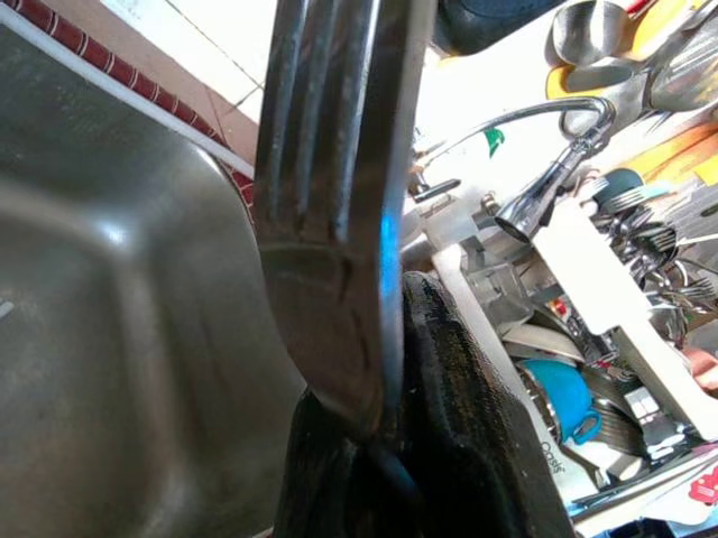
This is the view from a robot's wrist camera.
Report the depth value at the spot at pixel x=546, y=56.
60.9 centimeters
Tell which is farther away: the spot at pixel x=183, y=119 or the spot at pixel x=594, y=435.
the spot at pixel x=594, y=435
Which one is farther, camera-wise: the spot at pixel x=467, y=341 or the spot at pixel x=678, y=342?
the spot at pixel x=678, y=342
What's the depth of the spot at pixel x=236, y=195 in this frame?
40.2 centimeters
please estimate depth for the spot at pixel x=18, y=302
33.5 centimeters
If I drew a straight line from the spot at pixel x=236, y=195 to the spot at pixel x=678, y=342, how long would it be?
75.4 centimeters
